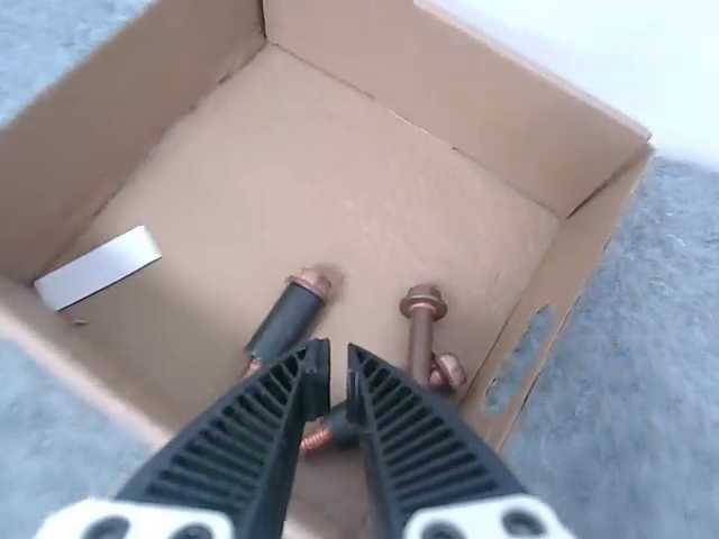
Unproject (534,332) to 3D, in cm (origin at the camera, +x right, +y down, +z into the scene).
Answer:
(7.4, 2.8, 22.9)

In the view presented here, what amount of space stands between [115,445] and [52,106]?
0.130 metres

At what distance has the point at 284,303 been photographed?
20.8 cm

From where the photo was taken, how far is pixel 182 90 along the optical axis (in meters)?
0.232

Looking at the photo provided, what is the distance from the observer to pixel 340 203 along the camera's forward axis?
0.799 ft

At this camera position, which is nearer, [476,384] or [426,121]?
[476,384]

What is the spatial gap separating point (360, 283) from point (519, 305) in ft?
0.244

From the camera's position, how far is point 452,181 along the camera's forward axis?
0.254 metres

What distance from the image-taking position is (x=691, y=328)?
24.3 cm

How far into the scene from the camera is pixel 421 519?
74mm

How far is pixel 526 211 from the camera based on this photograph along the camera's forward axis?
25.4 centimetres

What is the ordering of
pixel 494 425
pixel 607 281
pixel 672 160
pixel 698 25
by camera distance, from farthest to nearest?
pixel 672 160
pixel 607 281
pixel 698 25
pixel 494 425

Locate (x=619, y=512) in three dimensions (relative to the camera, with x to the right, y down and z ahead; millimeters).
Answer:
(105, 102, 214)

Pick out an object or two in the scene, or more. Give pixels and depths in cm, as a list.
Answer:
- white strip [98, 267]: 22.0 cm

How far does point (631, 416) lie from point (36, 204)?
0.861 feet

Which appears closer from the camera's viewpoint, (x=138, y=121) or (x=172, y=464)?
(x=172, y=464)

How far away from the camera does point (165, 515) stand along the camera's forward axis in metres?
0.072

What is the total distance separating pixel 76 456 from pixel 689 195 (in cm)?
31.2
